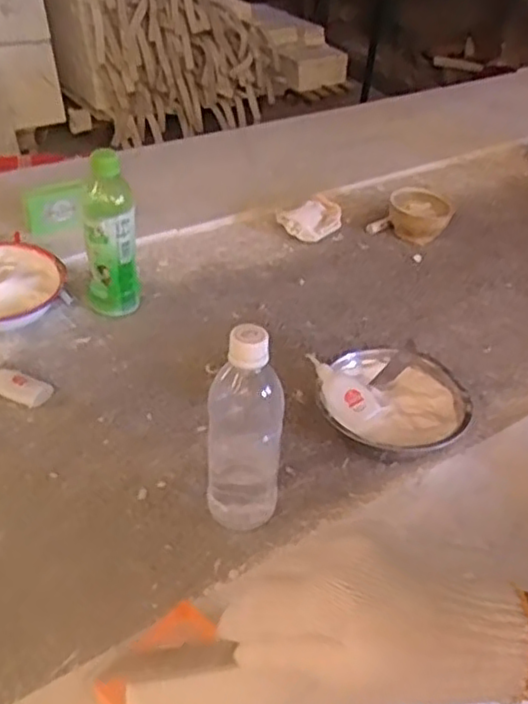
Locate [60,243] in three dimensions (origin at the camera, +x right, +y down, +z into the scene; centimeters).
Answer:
(-29.3, -15.5, 98.1)

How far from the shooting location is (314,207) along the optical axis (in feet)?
3.508

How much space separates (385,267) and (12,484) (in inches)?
24.18

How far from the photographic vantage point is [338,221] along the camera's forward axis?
106.5cm

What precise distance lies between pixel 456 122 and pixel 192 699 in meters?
1.386

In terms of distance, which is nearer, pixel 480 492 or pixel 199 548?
pixel 199 548

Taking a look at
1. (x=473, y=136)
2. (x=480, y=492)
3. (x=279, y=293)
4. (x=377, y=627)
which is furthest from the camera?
(x=473, y=136)

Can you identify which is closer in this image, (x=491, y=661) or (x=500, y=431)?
(x=491, y=661)

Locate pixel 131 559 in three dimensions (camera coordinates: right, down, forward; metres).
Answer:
(-0.117, 0.183, 0.586)

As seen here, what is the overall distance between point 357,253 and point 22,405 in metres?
0.551

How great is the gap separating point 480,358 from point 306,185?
0.601m

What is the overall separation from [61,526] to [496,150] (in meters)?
1.139

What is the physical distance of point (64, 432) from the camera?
2.291 feet

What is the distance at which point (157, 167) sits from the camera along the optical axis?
45.66 inches

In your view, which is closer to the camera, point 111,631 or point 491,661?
point 491,661

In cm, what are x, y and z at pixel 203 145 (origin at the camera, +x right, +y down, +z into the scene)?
(-10.8, -36.6, 122.7)

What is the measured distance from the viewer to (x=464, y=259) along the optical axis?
104.4 cm

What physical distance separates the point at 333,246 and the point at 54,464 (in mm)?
560

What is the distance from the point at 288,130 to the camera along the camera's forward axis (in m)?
1.340

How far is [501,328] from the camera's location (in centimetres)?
91.5

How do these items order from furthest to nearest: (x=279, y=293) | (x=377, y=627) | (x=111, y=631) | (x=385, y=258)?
(x=385, y=258) → (x=279, y=293) → (x=111, y=631) → (x=377, y=627)

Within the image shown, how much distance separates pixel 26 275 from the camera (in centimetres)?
84.9

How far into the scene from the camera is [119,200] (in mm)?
787
